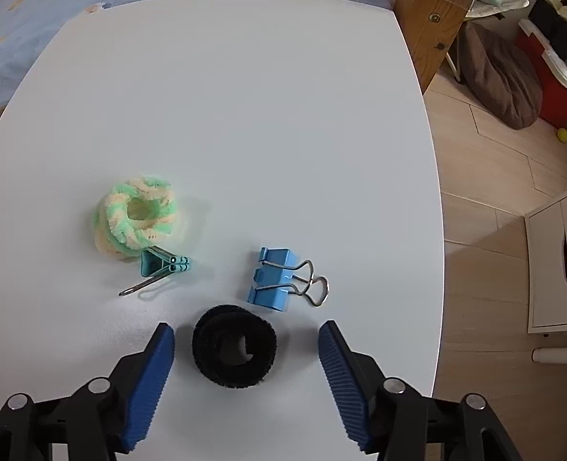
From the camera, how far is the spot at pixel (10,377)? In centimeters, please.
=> The distance from the camera to the spot at pixel (10,377) is 10.2 cm.
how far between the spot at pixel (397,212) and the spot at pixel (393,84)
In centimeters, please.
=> The real-world distance between the spot at pixel (397,212) and the spot at pixel (393,84) is approximately 9.5 cm.
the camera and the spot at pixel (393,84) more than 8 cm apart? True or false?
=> true
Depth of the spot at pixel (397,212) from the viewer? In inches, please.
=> The distance from the camera to the spot at pixel (397,212) is 5.7 in.
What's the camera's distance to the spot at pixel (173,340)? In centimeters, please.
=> From where the picture was taken, the spot at pixel (173,340) is about 11.5 cm away.
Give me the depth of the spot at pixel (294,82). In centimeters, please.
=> Seen from the camera, the spot at pixel (294,82) lies at a depth of 16.6 cm.
